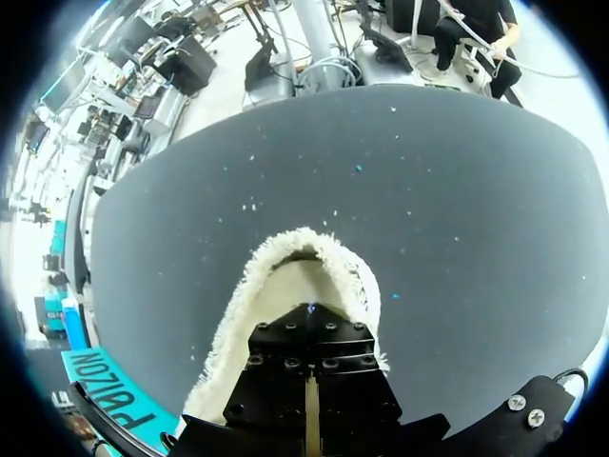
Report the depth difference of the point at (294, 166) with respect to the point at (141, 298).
-3.6 cm
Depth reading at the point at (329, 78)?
71.4 cm
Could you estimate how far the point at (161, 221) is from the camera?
18.3 cm
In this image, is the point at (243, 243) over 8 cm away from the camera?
yes
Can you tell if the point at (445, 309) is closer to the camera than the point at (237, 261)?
yes
